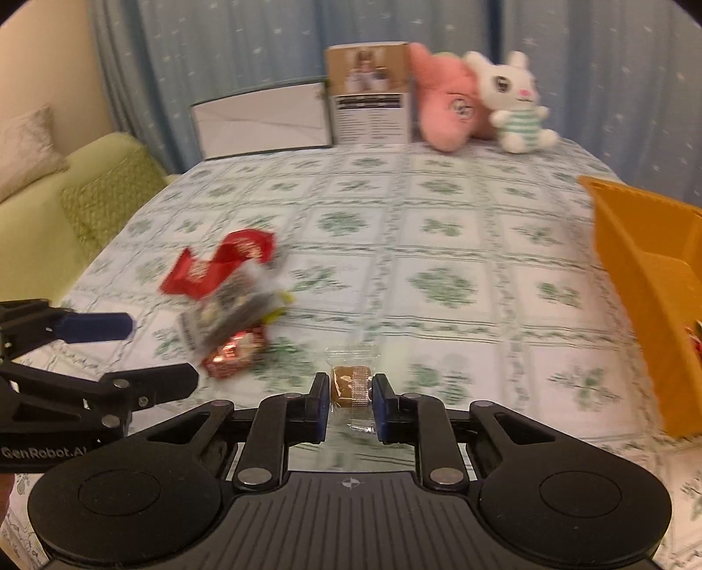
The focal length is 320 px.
Would you say the spot at pixel column 239, row 303 is behind the spot at pixel column 412, row 208, depth-wise, from the camera's view? (Y/N) N
What's the z-distance of the spot at pixel column 494, row 285 from the camera? 24.3 cm
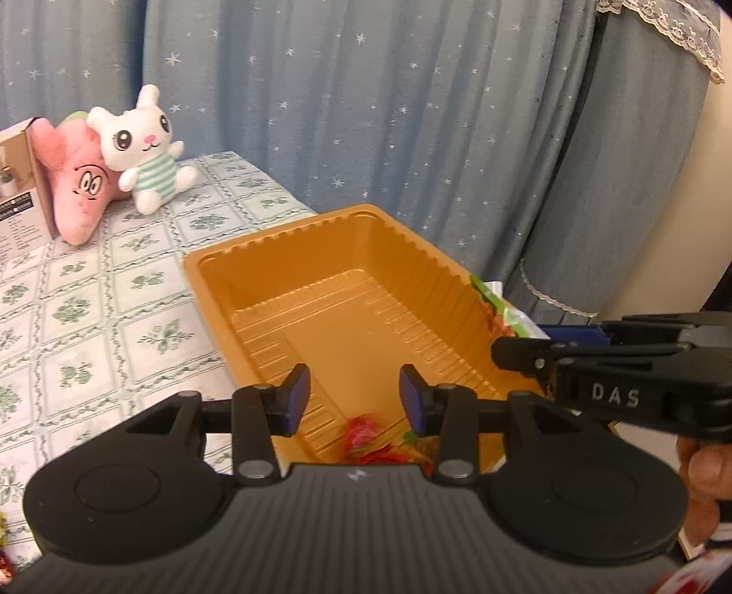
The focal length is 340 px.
Would you say the spot at pixel column 321, row 275 is behind the spot at pixel column 304, row 208, depth-wise, from the camera's view? (Y/N) N
What's the z-distance of the spot at pixel column 531, row 194 from the camera? 102.7 cm
